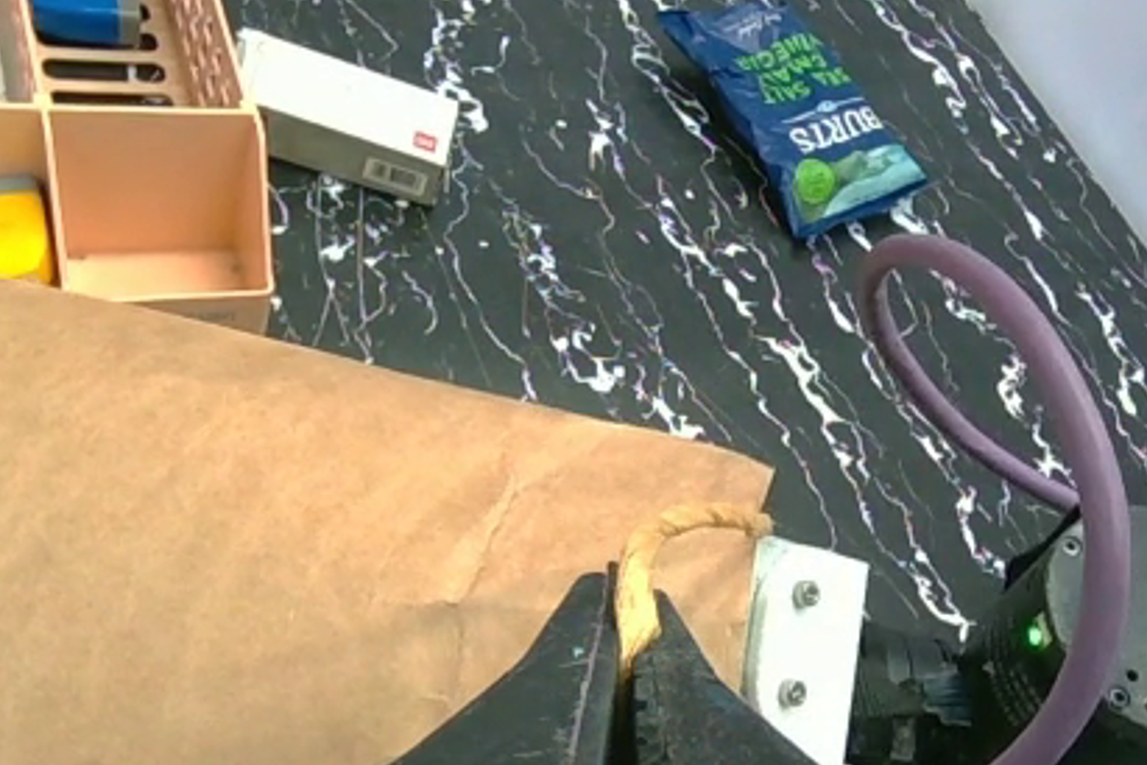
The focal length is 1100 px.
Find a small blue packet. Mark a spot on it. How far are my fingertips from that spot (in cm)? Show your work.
Where the fingertips would meet: pixel (625, 605), depth ≈ 14.9 cm
Small blue packet: pixel (835, 163), depth ≈ 71.7 cm
Ahead = object depth - fingertip depth = 71.7 - 14.9 = 56.8 cm
Right of the fingertips ≈ 13.1 cm
Down from the fingertips ≈ -21.7 cm
Total distance = √(ahead² + right² + down²) = √(56.8² + 13.1² + (-21.7)²) = 62.2 cm
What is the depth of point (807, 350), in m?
0.651
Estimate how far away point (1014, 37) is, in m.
0.983
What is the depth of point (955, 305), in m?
0.730
